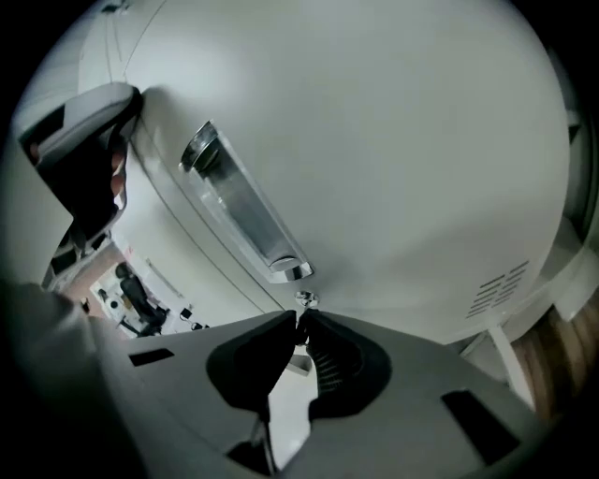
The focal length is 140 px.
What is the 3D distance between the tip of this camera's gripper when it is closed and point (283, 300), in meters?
0.026

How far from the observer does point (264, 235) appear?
0.302 feet

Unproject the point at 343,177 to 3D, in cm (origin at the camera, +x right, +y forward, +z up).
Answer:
(1.9, 6.1, 3.0)

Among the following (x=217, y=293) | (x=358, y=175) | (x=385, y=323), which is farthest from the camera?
(x=217, y=293)

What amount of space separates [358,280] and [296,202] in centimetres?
6.7

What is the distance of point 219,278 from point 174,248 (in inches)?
2.69

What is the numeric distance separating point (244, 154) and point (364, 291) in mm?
118

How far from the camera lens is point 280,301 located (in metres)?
0.132

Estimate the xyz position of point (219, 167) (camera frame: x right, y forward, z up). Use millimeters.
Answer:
(-49, 72, 43)

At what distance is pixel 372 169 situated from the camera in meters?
0.056

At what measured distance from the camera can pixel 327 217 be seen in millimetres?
75

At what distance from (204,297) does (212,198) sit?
182 millimetres

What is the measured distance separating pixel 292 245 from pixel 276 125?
6.7cm

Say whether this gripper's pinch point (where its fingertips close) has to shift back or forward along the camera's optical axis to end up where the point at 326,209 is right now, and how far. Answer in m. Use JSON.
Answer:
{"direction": "back", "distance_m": 0.035}

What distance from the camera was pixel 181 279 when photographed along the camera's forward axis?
0.181 m

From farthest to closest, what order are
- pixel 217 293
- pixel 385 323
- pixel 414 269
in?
pixel 217 293
pixel 385 323
pixel 414 269

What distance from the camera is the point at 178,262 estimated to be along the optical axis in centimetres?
15.1

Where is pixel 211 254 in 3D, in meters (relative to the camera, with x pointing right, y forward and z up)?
(-0.084, 0.119, -0.012)

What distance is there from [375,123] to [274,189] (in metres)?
0.057

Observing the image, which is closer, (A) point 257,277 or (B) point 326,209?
(B) point 326,209

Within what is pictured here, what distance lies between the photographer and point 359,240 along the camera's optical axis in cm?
7.7

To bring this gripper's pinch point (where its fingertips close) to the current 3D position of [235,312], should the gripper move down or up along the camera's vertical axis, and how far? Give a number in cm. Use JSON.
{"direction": "down", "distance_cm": 5.1}

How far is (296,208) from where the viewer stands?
0.247ft

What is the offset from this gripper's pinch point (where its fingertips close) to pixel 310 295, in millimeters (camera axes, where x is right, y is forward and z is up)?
(14, 6, 8)

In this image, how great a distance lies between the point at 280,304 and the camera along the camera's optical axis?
0.443 ft

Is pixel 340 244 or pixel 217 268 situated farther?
pixel 217 268

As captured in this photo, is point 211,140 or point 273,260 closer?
point 211,140
